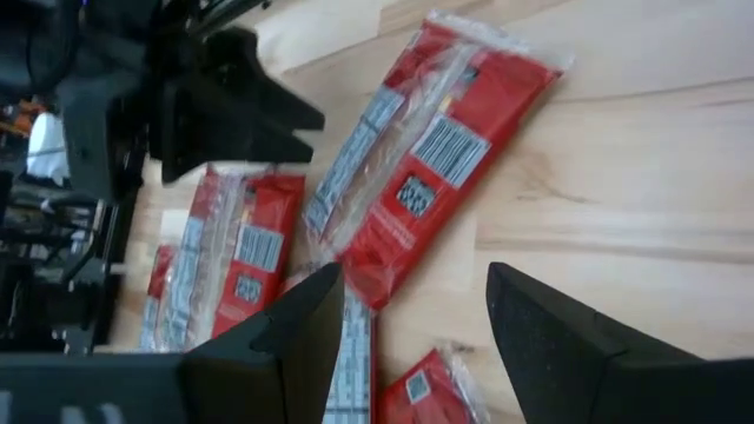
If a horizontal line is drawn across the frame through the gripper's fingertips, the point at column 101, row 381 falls below it.
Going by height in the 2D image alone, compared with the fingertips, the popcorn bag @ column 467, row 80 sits higher.
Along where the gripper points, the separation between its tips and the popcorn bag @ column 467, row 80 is 123 millimeters.
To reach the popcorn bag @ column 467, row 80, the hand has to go right.
